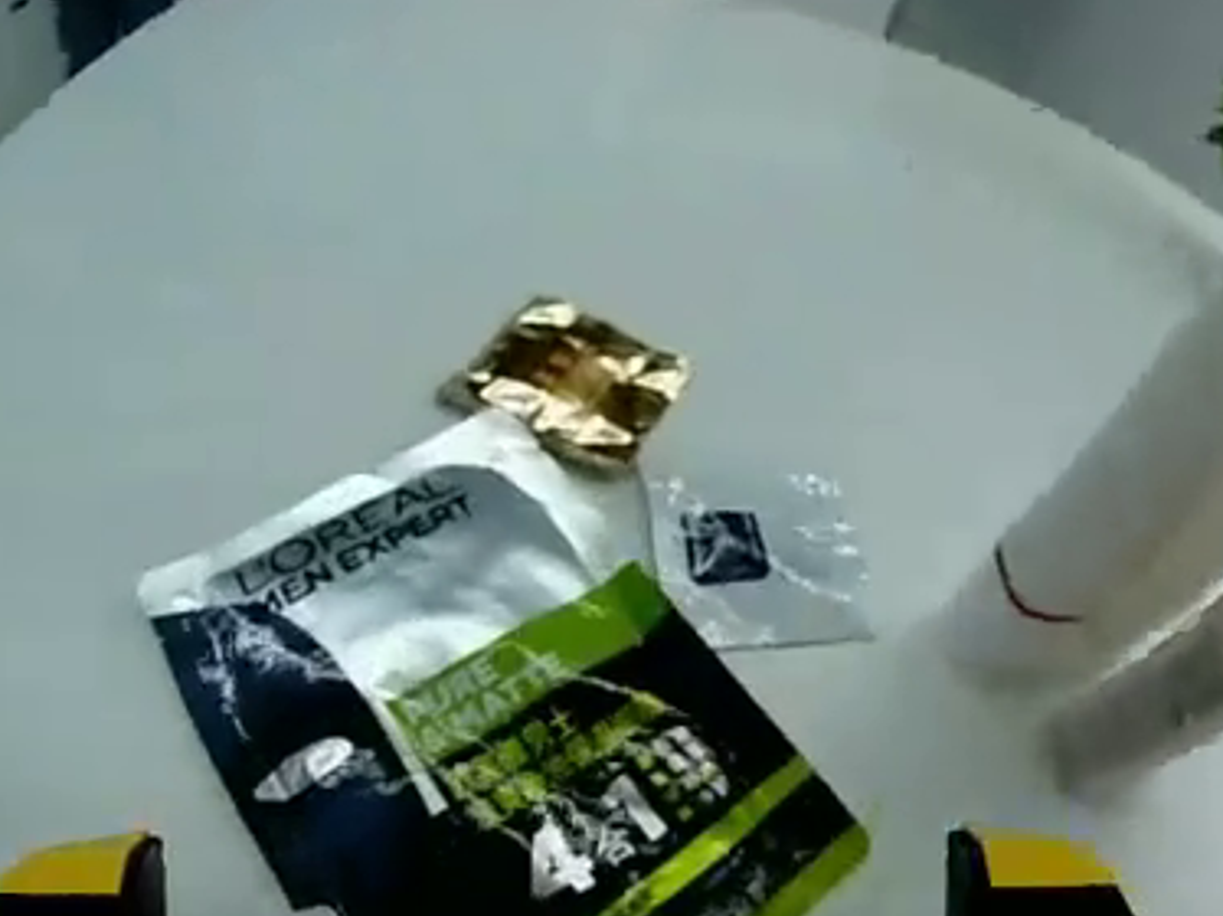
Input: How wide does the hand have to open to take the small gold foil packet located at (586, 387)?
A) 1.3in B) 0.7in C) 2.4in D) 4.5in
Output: C
